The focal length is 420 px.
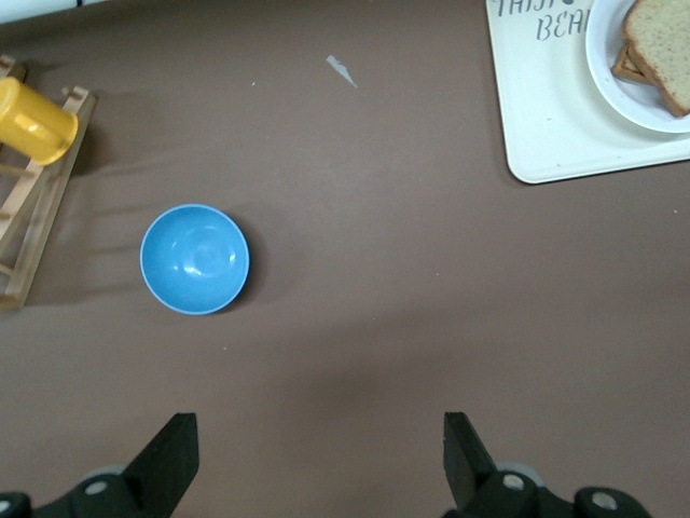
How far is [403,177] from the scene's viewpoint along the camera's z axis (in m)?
0.543

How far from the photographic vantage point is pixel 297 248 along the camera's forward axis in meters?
0.553

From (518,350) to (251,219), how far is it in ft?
1.290

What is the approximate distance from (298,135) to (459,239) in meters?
0.251

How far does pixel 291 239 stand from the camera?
0.552 metres

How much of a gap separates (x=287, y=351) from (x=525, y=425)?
33.6cm

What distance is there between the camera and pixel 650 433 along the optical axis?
55.6cm

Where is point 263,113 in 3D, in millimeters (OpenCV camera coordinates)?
(-111, -195, 543)

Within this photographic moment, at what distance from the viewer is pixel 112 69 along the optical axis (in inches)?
21.44

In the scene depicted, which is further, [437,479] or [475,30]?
[437,479]

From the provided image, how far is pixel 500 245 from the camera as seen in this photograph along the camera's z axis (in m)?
0.546

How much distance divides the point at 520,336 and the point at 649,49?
37.0 centimetres

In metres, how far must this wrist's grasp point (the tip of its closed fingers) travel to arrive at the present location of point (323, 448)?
0.447

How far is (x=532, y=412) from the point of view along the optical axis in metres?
0.558

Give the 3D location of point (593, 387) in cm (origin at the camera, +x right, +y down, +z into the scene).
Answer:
(32.8, 16.6, 55.4)

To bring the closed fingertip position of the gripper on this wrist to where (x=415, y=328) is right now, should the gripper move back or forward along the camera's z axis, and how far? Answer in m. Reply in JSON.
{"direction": "forward", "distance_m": 0.391}

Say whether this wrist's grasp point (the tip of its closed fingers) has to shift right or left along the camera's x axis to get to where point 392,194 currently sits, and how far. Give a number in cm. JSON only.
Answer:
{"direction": "right", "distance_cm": 6.8}

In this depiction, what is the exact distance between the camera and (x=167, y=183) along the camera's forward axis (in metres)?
0.552

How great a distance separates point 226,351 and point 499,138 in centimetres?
45.6

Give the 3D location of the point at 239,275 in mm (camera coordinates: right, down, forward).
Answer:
(-139, 15, 535)

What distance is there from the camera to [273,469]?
1.878 feet

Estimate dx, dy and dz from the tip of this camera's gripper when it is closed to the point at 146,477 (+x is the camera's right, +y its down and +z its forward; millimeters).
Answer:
(-45, -3, -50)

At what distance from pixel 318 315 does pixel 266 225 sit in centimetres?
13.8
